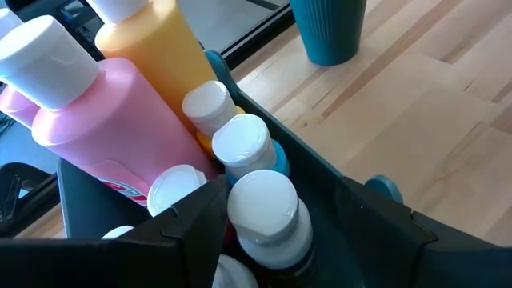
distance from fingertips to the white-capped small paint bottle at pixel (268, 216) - 2 cm.
